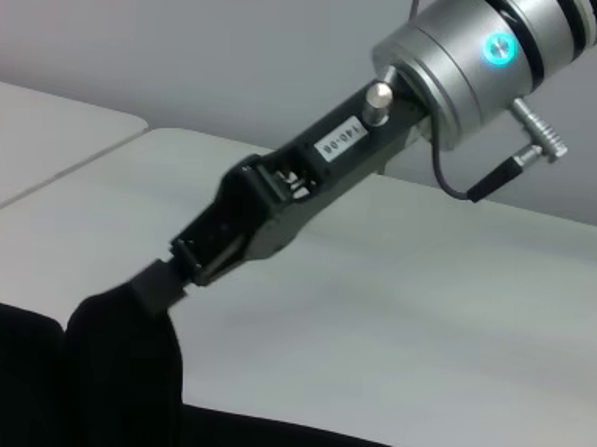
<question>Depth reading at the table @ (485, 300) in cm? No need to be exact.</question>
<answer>59 centimeters</answer>
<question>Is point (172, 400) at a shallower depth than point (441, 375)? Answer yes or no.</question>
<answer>yes</answer>
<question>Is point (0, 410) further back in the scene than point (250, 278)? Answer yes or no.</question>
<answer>no</answer>
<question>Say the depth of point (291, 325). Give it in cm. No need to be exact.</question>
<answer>52 centimeters</answer>
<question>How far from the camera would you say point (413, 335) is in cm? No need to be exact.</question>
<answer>53 centimeters</answer>
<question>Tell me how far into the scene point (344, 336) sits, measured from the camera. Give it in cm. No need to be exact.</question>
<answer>51 centimeters</answer>
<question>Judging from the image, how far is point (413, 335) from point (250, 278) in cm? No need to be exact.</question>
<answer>10 centimeters</answer>
